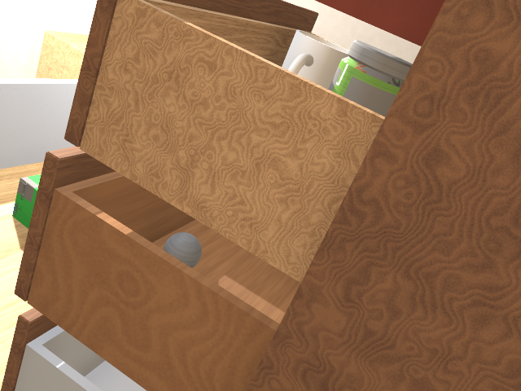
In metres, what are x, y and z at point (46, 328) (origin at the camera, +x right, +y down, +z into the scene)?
(-0.175, 0.109, 0.402)

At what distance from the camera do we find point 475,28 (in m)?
0.198

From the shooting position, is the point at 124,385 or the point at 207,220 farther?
the point at 124,385

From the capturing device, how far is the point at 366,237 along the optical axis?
236mm

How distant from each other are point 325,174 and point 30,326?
26.8 centimetres

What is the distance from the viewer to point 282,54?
1.741ft

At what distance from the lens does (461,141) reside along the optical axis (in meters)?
0.209

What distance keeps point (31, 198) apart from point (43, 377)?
0.355 m

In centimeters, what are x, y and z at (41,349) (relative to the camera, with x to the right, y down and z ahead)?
(-17.2, 12.2, 38.7)

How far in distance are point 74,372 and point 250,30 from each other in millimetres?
317

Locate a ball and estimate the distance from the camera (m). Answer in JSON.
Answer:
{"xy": [184, 248], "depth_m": 0.459}

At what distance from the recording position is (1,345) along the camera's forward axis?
511 millimetres

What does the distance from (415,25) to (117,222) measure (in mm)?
218

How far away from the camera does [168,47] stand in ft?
0.906

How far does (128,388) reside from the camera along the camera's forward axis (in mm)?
507

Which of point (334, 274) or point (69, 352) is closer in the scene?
point (334, 274)

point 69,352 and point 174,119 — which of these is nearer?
point 174,119

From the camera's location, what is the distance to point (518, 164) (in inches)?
7.99
